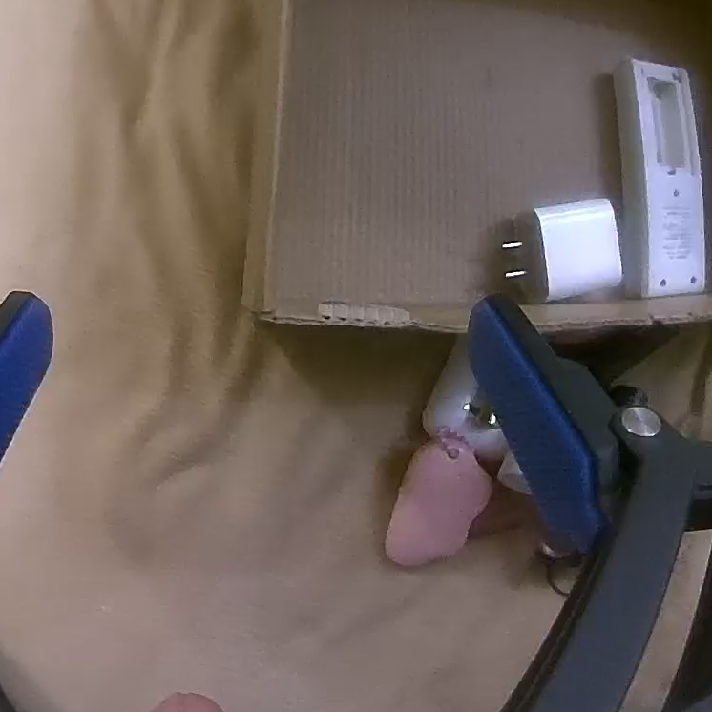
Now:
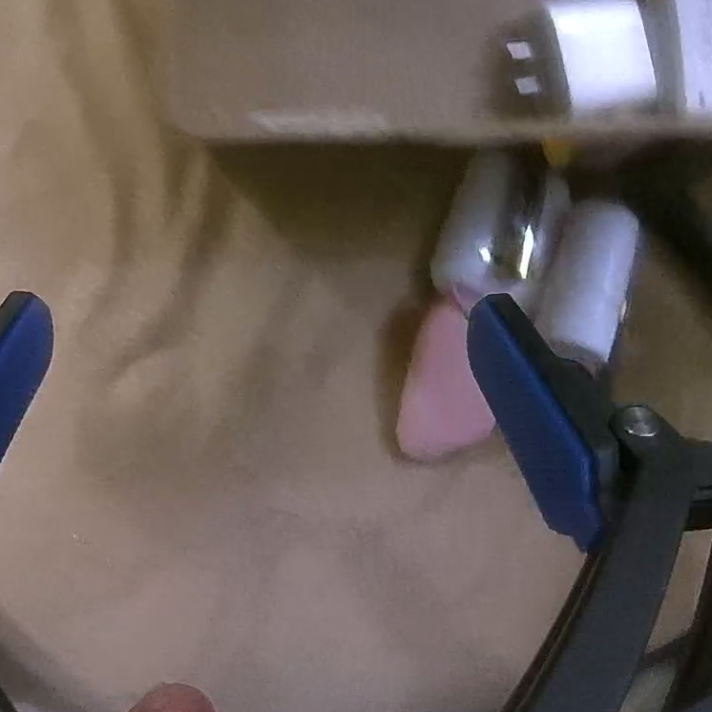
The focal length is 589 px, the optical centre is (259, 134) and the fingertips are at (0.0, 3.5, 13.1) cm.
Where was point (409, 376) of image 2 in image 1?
[400, 497]
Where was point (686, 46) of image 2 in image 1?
[653, 239]
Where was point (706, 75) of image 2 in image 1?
[670, 263]
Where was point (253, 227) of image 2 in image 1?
[286, 373]
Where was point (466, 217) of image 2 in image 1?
[454, 378]
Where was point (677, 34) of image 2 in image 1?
[646, 229]
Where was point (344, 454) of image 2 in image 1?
[340, 557]
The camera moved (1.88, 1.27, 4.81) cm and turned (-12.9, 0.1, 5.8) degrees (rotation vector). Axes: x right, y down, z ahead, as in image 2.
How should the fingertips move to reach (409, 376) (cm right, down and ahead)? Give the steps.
Same point in image 1: (400, 497)
Lens distortion: too large to triangulate
Depth by eye: about 17.5 cm
Right of the camera: about 4.8 cm
Down from the camera: about 7.8 cm
From the fingertips = (right, down, depth) - fingertips = (4.8, 7.8, 17.5) - (0.0, 3.5, 13.1) = (4.8, 4.3, 4.4) cm
Between the fingers? no
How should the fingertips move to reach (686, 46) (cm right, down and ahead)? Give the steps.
Same point in image 1: (653, 239)
Lens distortion: too large to triangulate
Depth by eye: about 19.0 cm
Right of the camera: about 17.2 cm
Down from the camera: about -3.6 cm
From the fingertips = (right, down, depth) - fingertips = (17.2, -3.6, 19.0) - (0.0, 3.5, 13.1) = (17.2, -7.1, 5.9) cm
Between the fingers? no
